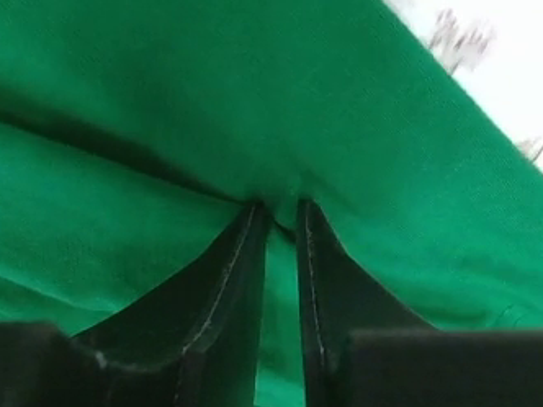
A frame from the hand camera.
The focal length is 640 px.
Q1. How much farther forward along the gripper's pointing direction is the green cloth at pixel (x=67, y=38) than the fingertips? Report lengths in m.
A1. 0.005 meters.

Q2. The green cloth sideways from the fingers: how far?
(A) left by 0.036 meters
(B) right by 0.036 meters
A2. (A)

